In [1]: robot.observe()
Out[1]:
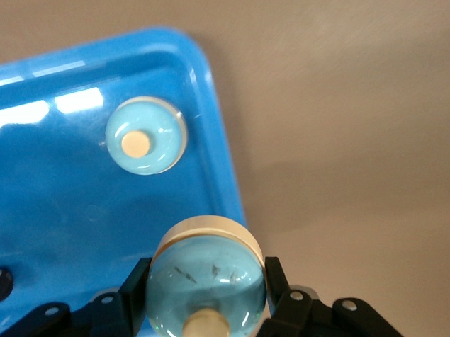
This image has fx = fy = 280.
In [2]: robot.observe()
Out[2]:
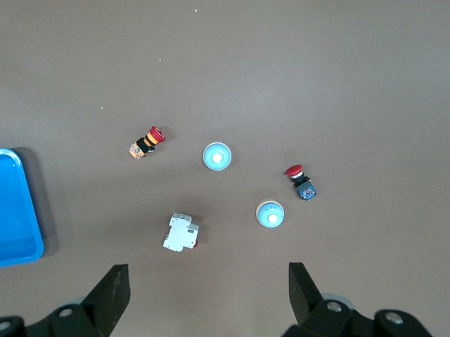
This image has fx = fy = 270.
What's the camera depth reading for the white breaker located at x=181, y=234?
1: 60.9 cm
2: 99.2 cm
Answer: 1
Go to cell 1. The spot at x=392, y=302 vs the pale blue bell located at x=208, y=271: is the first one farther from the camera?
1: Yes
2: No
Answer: 1
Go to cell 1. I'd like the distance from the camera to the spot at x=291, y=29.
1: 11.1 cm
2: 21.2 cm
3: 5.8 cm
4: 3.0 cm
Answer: 2
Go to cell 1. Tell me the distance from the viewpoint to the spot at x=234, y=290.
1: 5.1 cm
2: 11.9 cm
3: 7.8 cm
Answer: 2
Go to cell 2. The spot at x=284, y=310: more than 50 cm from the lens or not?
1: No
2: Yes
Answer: 2
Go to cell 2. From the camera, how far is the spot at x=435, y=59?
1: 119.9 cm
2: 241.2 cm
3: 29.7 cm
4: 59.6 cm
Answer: 4
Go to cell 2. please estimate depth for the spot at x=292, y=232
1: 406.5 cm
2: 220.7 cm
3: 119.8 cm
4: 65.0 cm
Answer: 4
